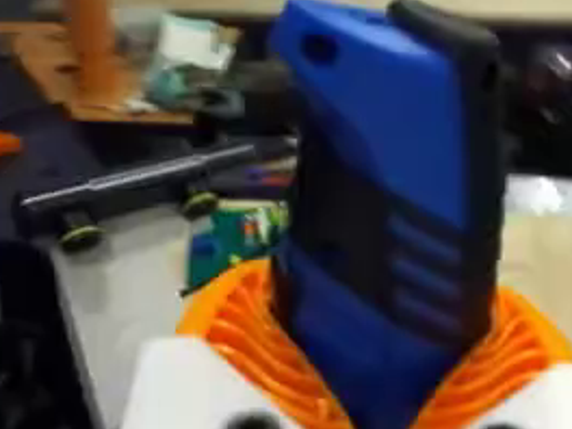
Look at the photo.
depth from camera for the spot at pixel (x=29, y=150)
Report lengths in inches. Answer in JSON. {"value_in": 46.1}
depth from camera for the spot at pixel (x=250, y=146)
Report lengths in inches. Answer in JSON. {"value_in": 17.0}
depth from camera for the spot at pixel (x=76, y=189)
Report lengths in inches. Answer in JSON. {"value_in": 15.1}
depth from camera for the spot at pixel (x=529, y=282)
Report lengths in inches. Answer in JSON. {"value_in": 33.1}
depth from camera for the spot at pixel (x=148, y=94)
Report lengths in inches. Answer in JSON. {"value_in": 65.9}
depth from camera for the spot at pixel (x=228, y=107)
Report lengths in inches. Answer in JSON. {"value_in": 65.4}
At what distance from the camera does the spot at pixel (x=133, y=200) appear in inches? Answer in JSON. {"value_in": 15.7}
